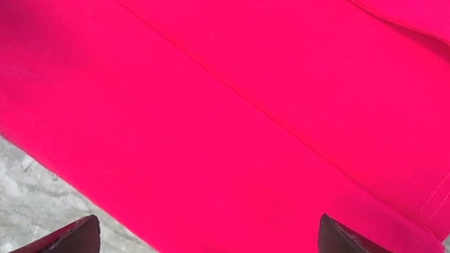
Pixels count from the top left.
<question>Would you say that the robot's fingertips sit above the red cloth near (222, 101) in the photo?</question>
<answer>No</answer>
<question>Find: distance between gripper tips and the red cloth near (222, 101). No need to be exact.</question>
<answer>Roughly 10 cm</answer>
